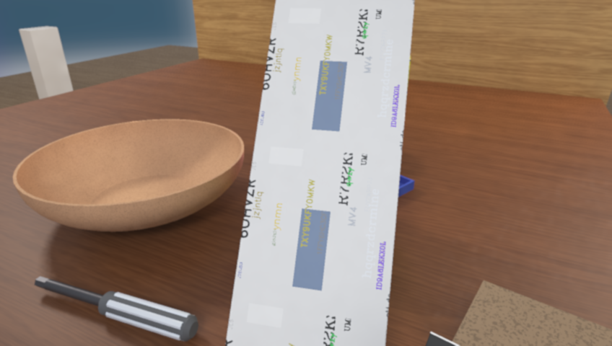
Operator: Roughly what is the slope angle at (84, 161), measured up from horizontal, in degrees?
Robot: 48 degrees.
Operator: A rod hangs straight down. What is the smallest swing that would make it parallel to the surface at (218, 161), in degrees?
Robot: 50 degrees.
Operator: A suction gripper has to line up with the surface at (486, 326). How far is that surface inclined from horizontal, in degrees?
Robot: 0 degrees.
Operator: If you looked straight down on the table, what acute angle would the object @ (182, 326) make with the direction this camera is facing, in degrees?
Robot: 70 degrees.
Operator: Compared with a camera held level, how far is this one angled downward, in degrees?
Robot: 26 degrees.
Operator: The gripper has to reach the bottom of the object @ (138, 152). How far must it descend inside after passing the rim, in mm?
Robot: 54 mm.
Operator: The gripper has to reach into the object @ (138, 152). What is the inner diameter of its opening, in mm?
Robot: 210 mm.
